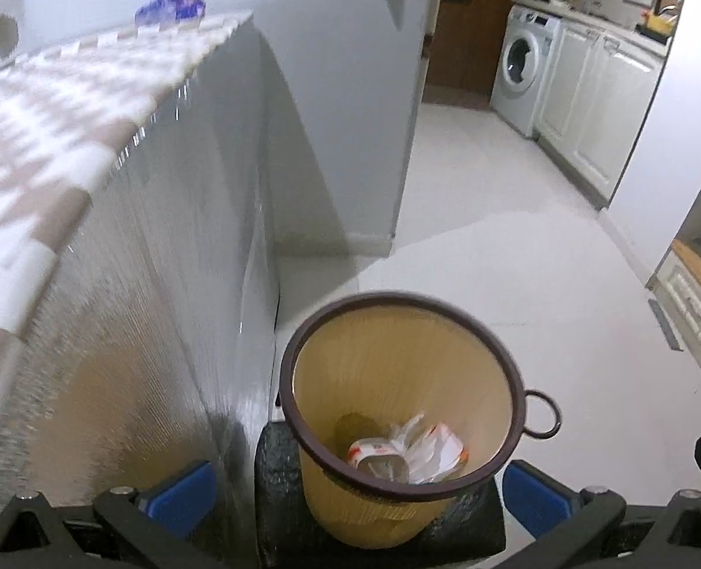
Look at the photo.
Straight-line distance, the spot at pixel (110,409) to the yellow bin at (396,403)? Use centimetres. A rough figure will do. 46 cm
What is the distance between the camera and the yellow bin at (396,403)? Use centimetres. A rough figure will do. 58 cm
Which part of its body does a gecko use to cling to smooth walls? Its toe pads
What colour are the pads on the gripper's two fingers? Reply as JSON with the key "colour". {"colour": "blue"}
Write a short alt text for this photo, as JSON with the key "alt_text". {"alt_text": "A robot gripper's view of a tan bin with a dark rim and some litter inside, on a pale floor leading to a kitchen area."}
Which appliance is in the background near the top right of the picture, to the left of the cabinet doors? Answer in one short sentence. It is a white front-loading washing machine.
